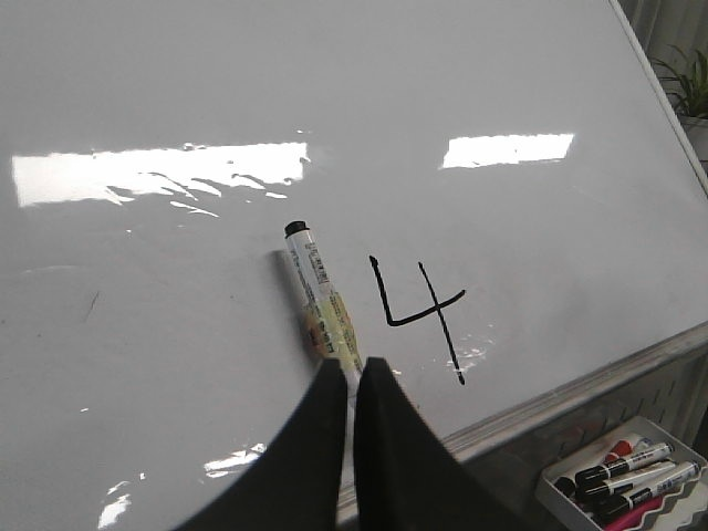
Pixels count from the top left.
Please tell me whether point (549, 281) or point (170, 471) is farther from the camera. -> Point (549, 281) is farther.
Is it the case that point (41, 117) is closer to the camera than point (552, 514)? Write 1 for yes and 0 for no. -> 1
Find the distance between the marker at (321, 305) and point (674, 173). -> The distance is about 0.506 meters.
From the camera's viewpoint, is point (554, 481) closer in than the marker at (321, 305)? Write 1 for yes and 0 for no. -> 0
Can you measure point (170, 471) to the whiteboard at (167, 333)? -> Close to 0.065 meters.
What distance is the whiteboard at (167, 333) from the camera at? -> The camera is 0.277 meters from the whiteboard at (167, 333).
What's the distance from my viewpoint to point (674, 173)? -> Roughly 0.622 meters.
